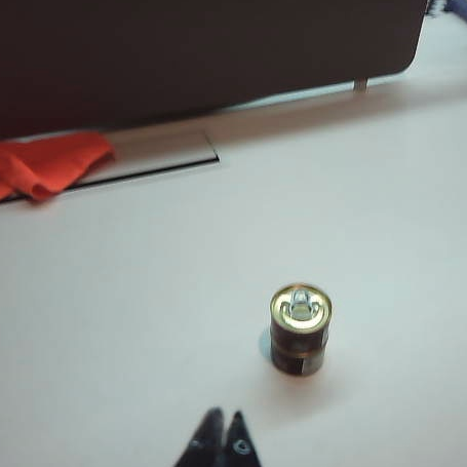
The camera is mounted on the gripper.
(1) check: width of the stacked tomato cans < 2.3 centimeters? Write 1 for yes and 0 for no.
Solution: 0
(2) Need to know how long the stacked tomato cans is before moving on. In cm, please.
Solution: 8.6
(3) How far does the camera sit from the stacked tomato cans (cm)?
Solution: 39.0
